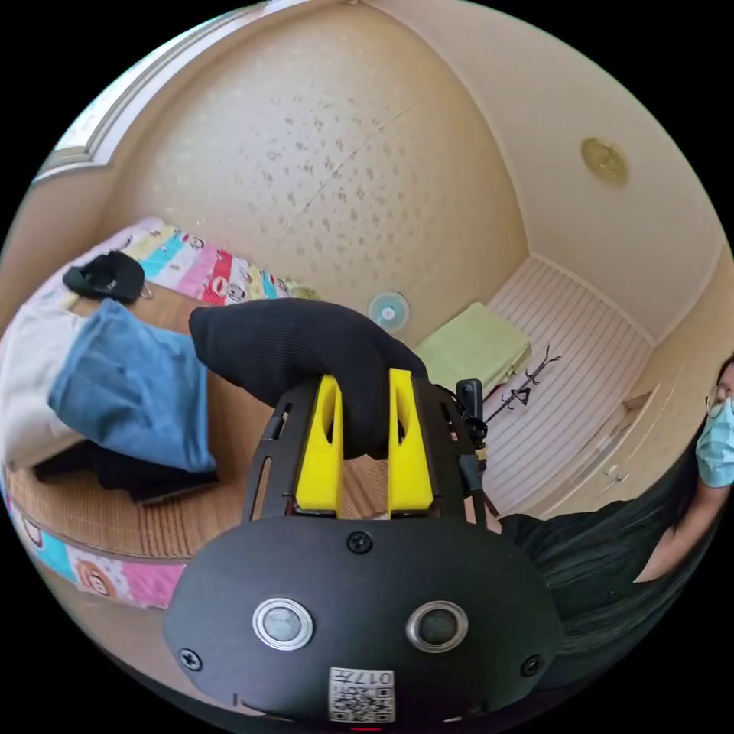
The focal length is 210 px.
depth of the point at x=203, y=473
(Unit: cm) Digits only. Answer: 27.2
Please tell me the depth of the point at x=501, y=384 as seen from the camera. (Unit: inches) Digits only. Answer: 91.0
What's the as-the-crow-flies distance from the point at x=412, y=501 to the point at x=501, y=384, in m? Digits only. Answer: 2.739
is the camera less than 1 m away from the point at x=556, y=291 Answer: no
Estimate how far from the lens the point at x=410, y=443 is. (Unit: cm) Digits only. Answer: 7.9
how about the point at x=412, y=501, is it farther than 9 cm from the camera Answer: no
